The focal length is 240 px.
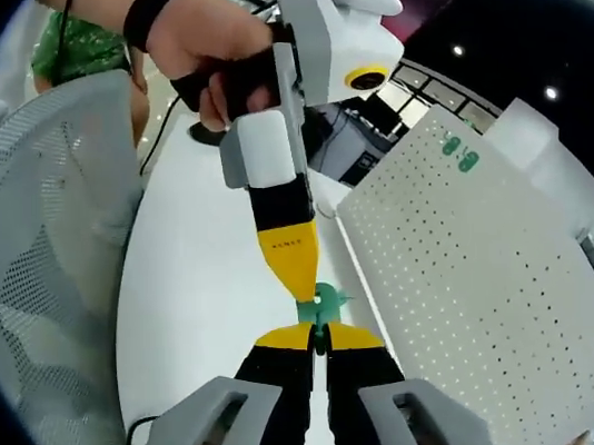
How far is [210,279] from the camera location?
0.920ft

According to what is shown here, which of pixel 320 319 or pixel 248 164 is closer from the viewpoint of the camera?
pixel 248 164

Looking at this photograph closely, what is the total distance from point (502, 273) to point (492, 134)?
2759mm

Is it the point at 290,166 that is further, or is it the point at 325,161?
the point at 325,161

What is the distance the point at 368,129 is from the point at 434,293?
2.687 metres

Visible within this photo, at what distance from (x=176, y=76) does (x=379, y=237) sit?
1.457ft

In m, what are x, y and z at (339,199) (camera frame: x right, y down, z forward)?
(0.125, -0.066, 0.677)

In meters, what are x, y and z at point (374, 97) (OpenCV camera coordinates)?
(0.940, -1.571, 2.531)

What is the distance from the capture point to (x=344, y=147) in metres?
2.347

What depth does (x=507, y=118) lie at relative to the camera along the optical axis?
169.5 cm

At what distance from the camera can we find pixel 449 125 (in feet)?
1.203

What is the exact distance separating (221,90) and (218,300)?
0.773 ft

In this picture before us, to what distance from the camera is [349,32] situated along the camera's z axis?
0.283 ft

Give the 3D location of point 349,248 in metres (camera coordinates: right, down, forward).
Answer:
(0.121, 0.061, 0.530)

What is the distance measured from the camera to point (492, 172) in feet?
0.932

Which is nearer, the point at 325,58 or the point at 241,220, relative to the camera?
the point at 325,58

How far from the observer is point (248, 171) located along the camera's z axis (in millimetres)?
93

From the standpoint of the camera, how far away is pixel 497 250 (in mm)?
258

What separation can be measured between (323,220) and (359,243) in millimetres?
101

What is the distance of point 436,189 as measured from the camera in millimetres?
375

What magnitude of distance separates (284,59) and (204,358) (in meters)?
0.265

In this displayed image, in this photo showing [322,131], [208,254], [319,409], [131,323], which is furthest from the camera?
[322,131]

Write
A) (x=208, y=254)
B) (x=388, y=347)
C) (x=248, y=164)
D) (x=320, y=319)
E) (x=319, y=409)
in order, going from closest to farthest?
(x=248, y=164) → (x=320, y=319) → (x=319, y=409) → (x=208, y=254) → (x=388, y=347)
